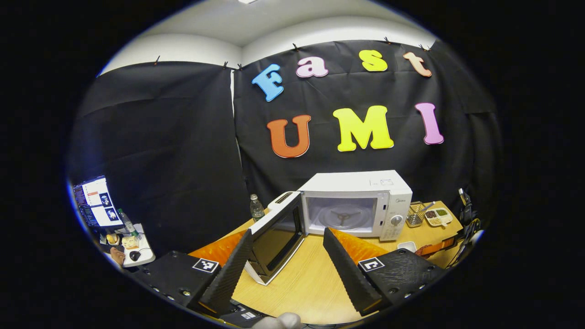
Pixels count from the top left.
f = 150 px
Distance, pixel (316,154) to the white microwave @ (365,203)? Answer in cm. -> 43.2 cm
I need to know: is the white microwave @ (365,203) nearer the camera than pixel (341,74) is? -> yes
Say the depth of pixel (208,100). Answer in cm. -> 81.3 cm
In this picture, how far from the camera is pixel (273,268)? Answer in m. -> 0.326 m
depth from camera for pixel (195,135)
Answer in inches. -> 30.9 in
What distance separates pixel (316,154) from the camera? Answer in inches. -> 34.1 in
